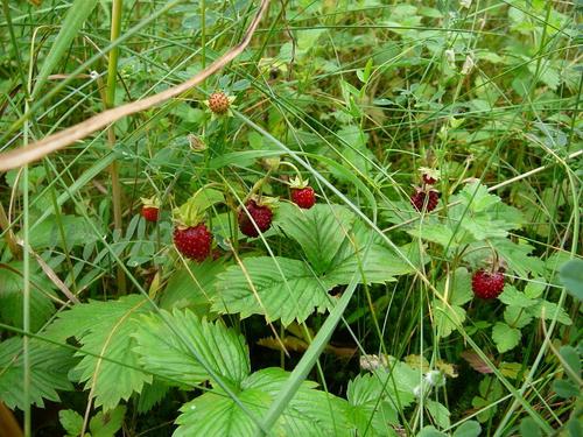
please estimate depth for the green calyx seen at <196, 206> 350 millimetres
Can you tell if the red wild strawberry seen at <194, 241> is more than 200 millimetres away from the camera? yes
Measure the straight-line distance from the large green leaf seen at <301, 279> to the surface at <0, 284>. 110 millimetres
How much distance lies between the red wild strawberry seen at <194, 241> and the green calyx seen at <196, 206>, point to point? 12 millimetres
Tell me how far it is between the surface at <463, 269> and the surface at <2, 253>. 176 millimetres
Can you tell how far the large green leaf seen at <301, 279> is from the camera? 360 millimetres
Report the depth value at the surface at <463, 269>. 376 millimetres
